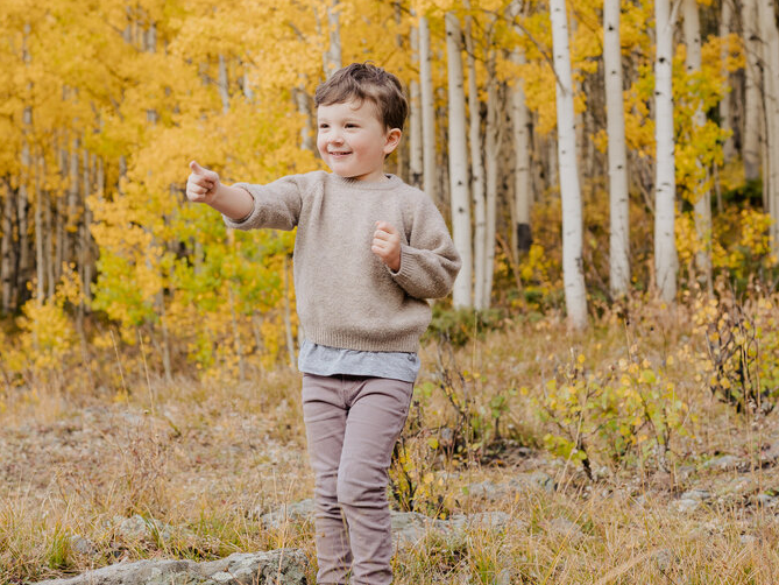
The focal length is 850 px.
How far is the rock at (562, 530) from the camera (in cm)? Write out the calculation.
Endpoints: (544, 524), (583, 534)
True span ≈ 13.9 cm
Apparent span = √((583 - 544)² + (534 - 524)²) = 40 px
Distance = focal length · true span / apparent span = 850 · 13.9 / 40 = 295.4 cm
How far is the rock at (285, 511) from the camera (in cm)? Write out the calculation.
Endpoints: (262, 521), (315, 507)
True span ≈ 20.8 cm
Apparent span = √((315 - 262)² + (521 - 507)²) = 55 px
Distance = focal length · true span / apparent span = 850 · 20.8 / 55 = 321.5 cm
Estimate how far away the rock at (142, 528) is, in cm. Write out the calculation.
Endpoints: (113, 527), (171, 527)
True span ≈ 20.2 cm
Apparent span = 171 - 113 = 58 px
Distance = focal length · true span / apparent span = 850 · 20.2 / 58 = 296.0 cm
